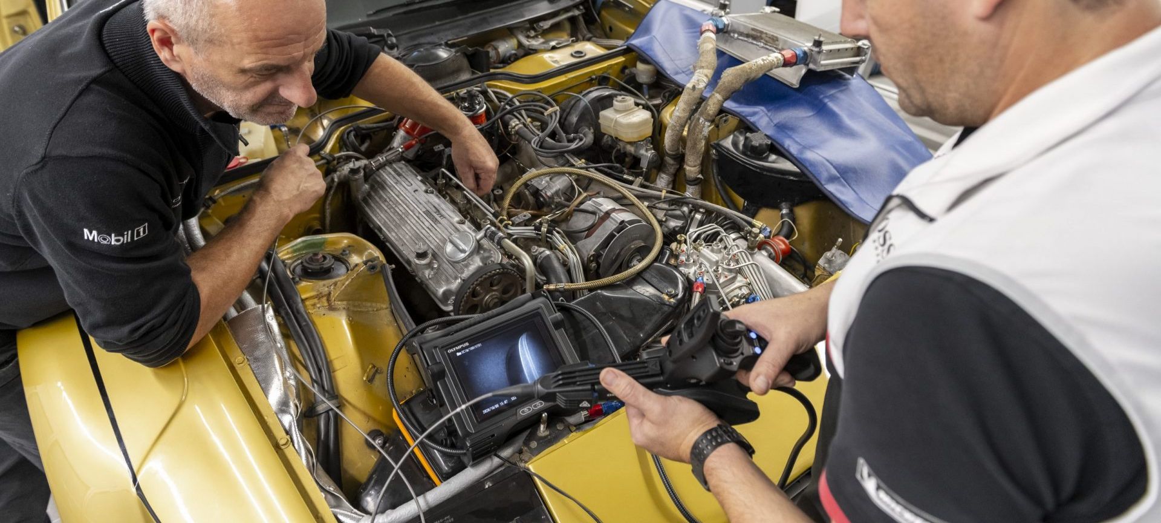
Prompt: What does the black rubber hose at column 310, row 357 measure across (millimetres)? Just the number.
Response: 35

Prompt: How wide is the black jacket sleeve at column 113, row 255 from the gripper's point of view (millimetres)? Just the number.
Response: 170

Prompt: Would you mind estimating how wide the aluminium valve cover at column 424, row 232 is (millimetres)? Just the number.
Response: 138

